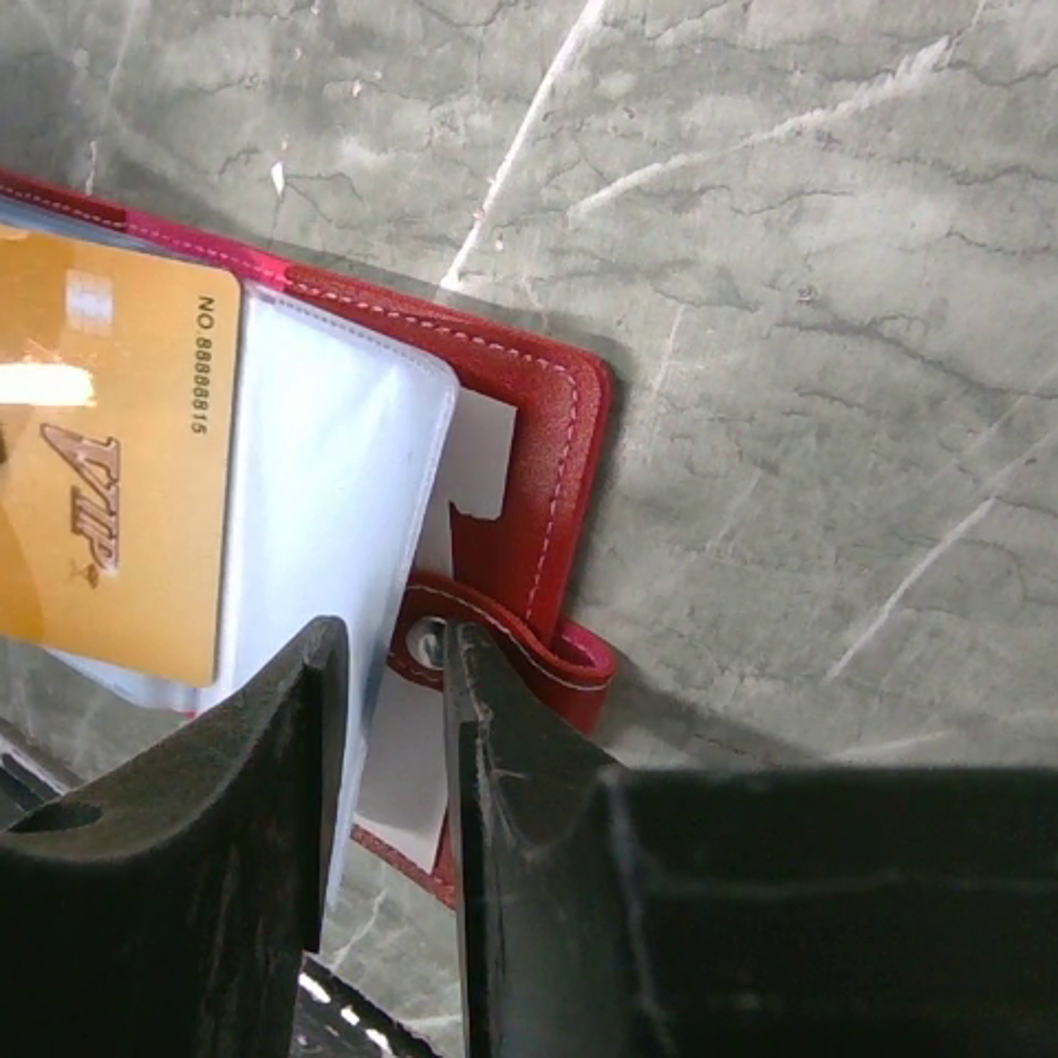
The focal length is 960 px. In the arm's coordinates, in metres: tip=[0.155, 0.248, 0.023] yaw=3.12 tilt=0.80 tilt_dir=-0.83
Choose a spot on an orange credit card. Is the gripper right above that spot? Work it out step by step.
Orange credit card: pixel (93, 329)
Where the gripper would land: (454, 610)
Offset right in the image ≈ -0.062 m
Offset up in the image ≈ 0.045 m
Image right, in the arm's axes = (cos(yaw), sin(yaw)) = (cos(3.12), sin(3.12)) = (-1.000, 0.022)
Image up, in the arm's axes = (-sin(yaw), cos(yaw)) = (-0.022, -1.000)
Move = offset right × image right + offset up × image up = -0.062 × (-1.000, 0.022) + 0.045 × (-0.022, -1.000) = (0.061, -0.046) m
New position = tip + move = (0.155, 0.248) + (0.061, -0.046) = (0.216, 0.202) m
Distance to move = √(0.061² + (-0.046)²) = 0.076 m
Lined up (within 0.02 m)? 0.076 ≥ 0.02, so no
